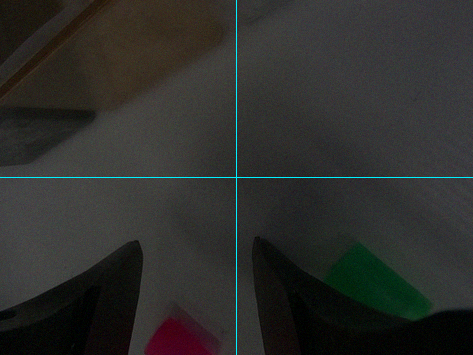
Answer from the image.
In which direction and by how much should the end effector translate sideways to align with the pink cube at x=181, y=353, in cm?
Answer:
I'd say 0.8 cm left.
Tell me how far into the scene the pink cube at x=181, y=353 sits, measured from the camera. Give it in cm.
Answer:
The pink cube at x=181, y=353 sits about 16.7 cm away.
